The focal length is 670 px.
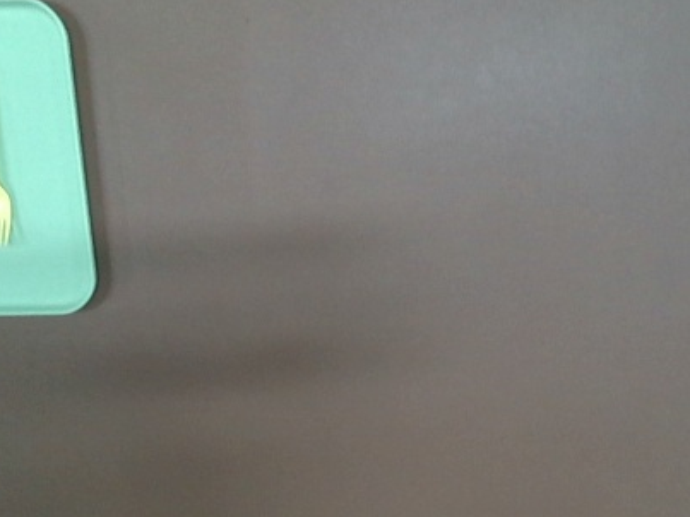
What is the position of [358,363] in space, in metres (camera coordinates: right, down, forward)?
(0.013, 0.097, 0.607)

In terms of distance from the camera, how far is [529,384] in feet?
1.97

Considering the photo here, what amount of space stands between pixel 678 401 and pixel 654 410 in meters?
0.02

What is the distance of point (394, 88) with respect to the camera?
1.838 ft

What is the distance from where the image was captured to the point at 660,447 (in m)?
0.60

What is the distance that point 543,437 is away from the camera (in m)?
0.61

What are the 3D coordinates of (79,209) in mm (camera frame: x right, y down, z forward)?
(-231, -42, 594)

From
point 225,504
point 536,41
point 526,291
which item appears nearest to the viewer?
point 536,41

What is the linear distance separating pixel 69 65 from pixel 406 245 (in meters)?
0.32

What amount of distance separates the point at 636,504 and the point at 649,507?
14 mm

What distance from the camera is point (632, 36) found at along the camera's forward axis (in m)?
0.54

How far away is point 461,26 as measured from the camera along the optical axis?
547 millimetres

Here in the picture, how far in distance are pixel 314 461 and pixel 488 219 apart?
281 millimetres

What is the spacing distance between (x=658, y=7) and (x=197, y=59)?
37.9 cm

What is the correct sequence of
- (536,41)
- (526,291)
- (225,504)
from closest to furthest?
1. (536,41)
2. (526,291)
3. (225,504)

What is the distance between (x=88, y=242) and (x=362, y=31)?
0.30 m

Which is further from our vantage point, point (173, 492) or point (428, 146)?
point (173, 492)

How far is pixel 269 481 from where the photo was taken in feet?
2.08

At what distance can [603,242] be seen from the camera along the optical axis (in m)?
0.57

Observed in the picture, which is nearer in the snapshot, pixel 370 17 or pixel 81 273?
pixel 370 17

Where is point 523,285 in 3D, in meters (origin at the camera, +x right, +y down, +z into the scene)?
(0.159, 0.024, 0.583)

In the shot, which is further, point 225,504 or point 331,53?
point 225,504

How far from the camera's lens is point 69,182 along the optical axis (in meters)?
0.59
